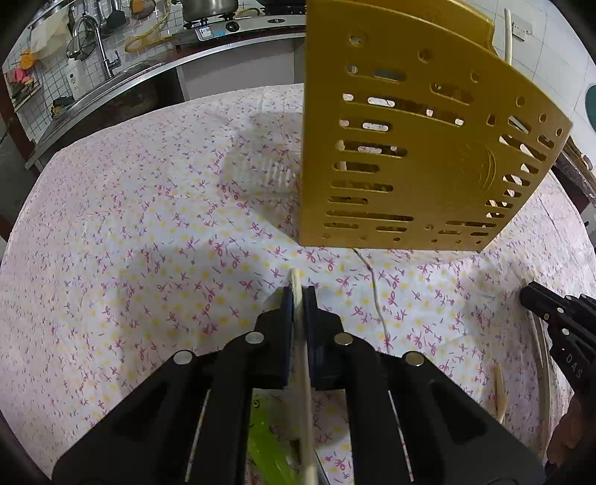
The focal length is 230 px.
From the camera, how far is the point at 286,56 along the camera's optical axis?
0.812 m

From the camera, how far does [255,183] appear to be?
0.169 m

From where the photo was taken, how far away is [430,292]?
0.126m

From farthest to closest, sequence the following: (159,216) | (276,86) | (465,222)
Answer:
(276,86) > (159,216) > (465,222)

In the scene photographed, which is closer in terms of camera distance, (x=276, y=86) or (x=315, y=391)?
(x=315, y=391)

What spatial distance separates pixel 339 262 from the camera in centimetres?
13.6

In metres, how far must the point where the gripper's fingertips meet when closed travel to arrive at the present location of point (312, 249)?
0.031

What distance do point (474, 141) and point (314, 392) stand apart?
13.9 cm

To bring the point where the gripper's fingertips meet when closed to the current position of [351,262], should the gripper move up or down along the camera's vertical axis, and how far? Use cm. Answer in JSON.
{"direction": "up", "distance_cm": 2.0}

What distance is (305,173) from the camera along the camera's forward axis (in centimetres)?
9.7

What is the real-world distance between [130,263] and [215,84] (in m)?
0.860

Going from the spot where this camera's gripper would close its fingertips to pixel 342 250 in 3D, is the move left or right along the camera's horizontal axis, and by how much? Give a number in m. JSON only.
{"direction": "right", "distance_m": 0.028}

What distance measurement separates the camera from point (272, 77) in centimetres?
85.8

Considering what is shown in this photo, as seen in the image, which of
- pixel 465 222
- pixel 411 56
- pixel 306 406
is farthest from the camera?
pixel 465 222

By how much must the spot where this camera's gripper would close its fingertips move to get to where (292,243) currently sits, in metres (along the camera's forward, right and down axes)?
(0.012, -0.003, -0.031)

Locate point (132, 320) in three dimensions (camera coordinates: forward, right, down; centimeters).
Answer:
(10.9, -10.3, 5.1)

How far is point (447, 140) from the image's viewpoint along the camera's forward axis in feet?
0.239

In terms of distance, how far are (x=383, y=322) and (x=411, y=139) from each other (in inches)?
3.73

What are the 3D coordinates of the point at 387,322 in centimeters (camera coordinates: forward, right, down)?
(11.7, 5.1, 4.7)

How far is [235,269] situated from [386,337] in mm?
95

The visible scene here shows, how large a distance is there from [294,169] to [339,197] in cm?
8.2

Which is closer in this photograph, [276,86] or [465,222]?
[465,222]

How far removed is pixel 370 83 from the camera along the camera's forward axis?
0.060 meters

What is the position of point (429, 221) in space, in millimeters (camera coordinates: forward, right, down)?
(117, 76, -10)

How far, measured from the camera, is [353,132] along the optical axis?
0.077 m

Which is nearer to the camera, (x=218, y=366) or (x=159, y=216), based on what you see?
(x=218, y=366)
